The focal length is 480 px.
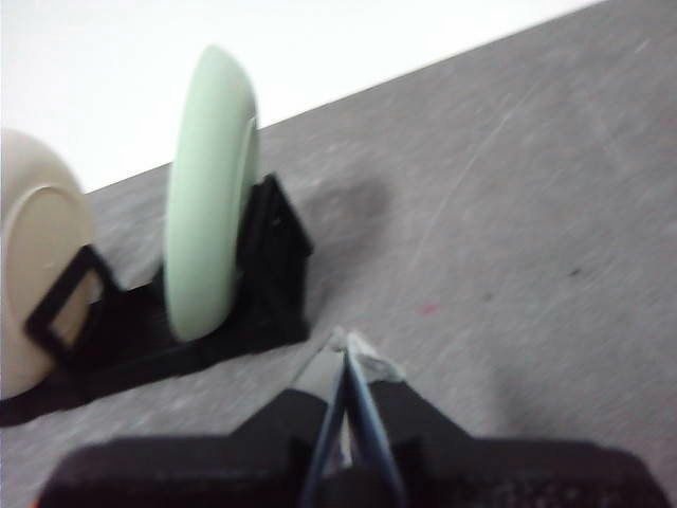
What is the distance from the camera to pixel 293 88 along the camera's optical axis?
741 millimetres

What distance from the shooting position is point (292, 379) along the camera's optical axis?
303mm

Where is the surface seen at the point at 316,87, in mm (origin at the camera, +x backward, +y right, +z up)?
(-739, -46, 256)

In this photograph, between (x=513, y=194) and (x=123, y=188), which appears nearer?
(x=513, y=194)

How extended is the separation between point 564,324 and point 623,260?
5.8cm

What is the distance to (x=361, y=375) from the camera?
10.2 centimetres

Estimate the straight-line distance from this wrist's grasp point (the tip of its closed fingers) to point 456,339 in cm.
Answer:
16.0

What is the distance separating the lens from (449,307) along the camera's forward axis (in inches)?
11.83

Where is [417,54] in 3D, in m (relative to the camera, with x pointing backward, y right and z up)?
(-0.709, 0.104, 0.293)

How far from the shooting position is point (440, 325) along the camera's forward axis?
29.1 cm

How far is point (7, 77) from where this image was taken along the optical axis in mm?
731

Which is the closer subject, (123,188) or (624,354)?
(624,354)

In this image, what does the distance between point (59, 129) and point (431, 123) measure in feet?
2.022

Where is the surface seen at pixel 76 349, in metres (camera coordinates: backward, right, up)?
(-0.373, -0.210, -0.076)

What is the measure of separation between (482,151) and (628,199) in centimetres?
15.0

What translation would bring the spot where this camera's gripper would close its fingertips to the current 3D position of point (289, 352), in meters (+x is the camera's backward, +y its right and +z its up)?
(-0.190, -0.039, -0.042)

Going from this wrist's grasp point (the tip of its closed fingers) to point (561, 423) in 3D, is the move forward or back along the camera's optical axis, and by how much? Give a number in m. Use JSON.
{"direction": "forward", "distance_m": 0.083}

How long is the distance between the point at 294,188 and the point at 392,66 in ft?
1.009

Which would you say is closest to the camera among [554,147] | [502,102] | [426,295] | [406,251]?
[426,295]

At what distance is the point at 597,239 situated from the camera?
299 mm

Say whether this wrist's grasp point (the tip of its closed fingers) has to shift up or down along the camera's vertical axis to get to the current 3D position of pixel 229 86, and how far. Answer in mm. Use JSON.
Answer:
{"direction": "up", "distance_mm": 118}

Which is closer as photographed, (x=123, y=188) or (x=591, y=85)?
(x=591, y=85)

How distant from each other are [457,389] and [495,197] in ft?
0.590

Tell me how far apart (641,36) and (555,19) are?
0.579 ft

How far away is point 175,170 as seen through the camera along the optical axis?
234 mm

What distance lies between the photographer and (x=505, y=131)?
0.455 m

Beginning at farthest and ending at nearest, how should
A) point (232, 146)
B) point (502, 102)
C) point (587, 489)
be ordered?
1. point (502, 102)
2. point (232, 146)
3. point (587, 489)
